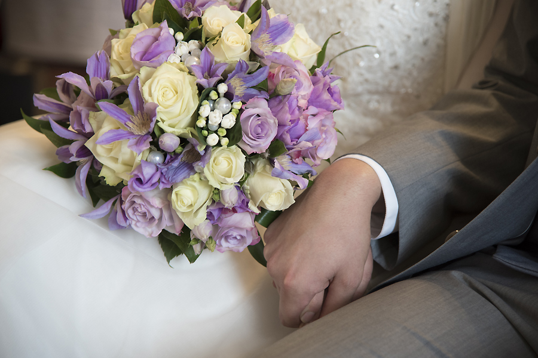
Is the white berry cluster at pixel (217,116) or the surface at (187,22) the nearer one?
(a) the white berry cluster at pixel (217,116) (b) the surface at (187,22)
a
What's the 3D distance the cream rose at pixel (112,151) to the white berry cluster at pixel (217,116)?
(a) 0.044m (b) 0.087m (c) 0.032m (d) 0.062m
b
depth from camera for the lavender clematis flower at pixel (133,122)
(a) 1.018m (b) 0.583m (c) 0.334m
c
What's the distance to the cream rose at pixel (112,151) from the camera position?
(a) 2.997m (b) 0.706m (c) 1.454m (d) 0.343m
d
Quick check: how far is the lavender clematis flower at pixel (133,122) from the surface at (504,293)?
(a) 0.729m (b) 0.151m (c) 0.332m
c
